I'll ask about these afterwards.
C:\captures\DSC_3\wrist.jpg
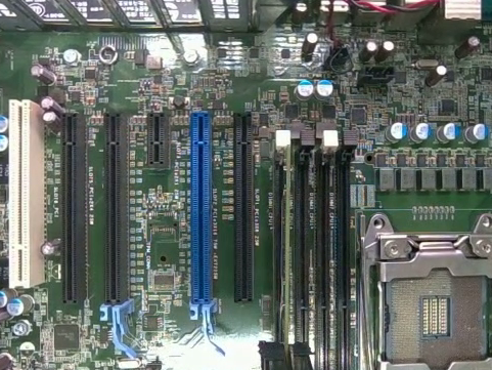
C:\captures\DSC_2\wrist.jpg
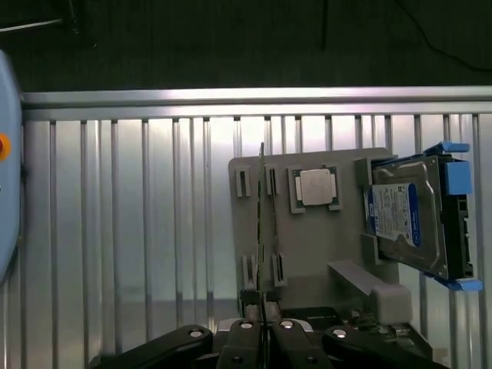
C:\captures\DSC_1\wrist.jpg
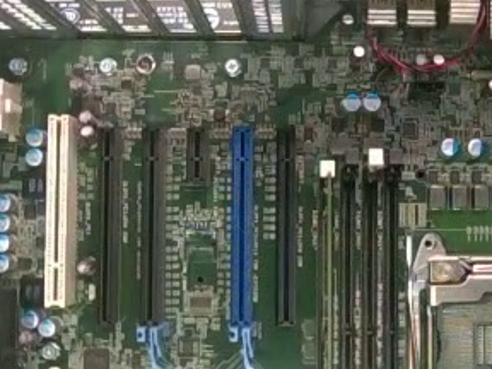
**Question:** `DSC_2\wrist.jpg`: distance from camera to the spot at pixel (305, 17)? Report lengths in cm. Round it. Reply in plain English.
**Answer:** Measured from the camera, the spot at pixel (305, 17) is 127 centimeters away.

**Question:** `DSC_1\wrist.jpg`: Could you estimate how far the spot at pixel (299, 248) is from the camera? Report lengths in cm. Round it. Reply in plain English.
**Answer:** From where the picture was taken, the spot at pixel (299, 248) is about 31 centimeters away.

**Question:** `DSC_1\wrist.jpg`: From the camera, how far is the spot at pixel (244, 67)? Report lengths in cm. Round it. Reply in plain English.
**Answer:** The spot at pixel (244, 67) has a depth from the camera of 32 centimeters.

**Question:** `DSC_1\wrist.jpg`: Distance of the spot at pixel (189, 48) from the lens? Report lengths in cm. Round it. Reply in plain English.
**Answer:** The range from the camera to the spot at pixel (189, 48) is 32 centimeters.

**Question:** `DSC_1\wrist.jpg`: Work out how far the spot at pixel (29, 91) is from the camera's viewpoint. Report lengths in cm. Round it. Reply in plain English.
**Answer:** The distance between the lens and the spot at pixel (29, 91) is 33 centimeters.

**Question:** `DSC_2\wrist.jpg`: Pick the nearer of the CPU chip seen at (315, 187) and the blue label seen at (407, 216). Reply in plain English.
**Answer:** Of the blue label seen at (407, 216) and the CPU chip seen at (315, 187), the one nearer the lens is the blue label.

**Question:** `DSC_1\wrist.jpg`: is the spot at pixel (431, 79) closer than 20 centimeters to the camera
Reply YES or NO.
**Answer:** NO

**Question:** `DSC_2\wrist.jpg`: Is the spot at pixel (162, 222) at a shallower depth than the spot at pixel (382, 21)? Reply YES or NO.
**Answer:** YES

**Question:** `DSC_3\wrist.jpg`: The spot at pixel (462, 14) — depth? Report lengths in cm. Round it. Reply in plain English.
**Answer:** In camera coordinates, the spot at pixel (462, 14) has a depth of 17 centimeters.

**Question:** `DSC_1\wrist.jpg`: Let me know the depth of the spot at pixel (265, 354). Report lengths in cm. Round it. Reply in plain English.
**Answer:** The spot at pixel (265, 354) is at a depth of 31 centimeters.

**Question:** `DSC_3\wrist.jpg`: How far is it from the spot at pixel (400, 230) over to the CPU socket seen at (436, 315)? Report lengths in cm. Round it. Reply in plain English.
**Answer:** Measured in 3D, the distance from the spot at pixel (400, 230) to the CPU socket seen at (436, 315) is 5 centimeters.

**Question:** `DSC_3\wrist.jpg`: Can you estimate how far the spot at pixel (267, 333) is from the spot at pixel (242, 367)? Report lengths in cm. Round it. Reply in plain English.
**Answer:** From the spot at pixel (242, 367) to the spot at pixel (267, 333) it is 2 centimeters.

